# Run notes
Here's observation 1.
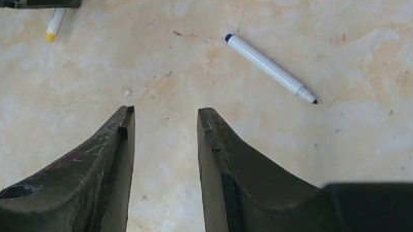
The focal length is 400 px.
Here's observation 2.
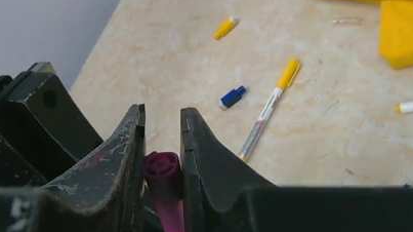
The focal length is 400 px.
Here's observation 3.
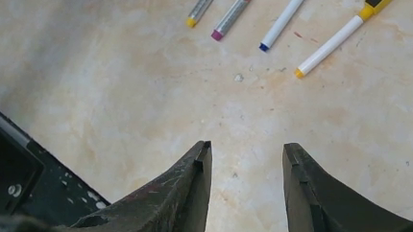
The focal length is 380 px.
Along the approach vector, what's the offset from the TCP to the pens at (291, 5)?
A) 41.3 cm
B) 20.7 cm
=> B)
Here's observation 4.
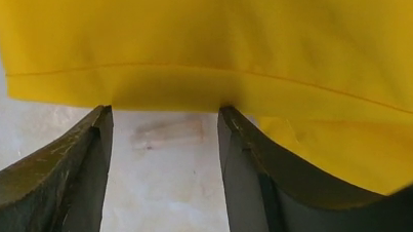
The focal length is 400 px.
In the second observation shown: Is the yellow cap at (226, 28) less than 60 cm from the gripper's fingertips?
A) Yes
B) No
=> A)
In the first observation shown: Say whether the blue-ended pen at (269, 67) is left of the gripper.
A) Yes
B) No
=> B)
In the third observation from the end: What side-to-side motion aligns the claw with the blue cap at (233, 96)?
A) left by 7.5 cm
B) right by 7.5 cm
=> B)
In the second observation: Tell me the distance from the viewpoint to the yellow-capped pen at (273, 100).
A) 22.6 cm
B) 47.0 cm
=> B)
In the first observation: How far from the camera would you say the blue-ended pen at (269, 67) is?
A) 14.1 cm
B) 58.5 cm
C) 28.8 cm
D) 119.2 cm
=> C)
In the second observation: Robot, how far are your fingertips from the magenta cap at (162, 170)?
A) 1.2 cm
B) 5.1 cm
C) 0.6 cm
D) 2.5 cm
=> D)
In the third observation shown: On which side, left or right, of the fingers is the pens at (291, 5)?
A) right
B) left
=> A)
